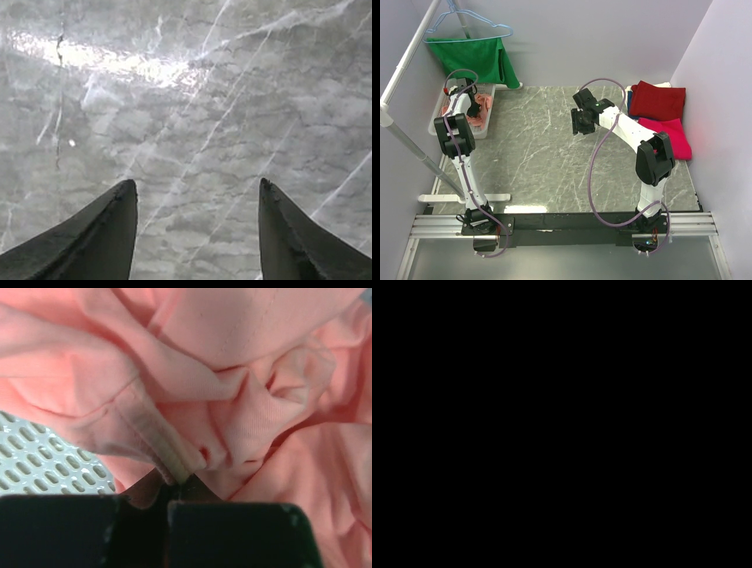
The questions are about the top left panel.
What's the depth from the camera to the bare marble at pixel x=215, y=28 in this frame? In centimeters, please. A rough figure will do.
about 23 centimeters
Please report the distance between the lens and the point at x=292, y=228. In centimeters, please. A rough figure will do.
about 10 centimeters
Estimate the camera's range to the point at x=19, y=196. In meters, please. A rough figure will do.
about 0.31 meters
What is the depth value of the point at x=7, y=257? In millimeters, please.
about 91 millimeters
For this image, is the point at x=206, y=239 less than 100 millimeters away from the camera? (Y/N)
N
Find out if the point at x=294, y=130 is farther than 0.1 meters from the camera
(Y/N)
Y
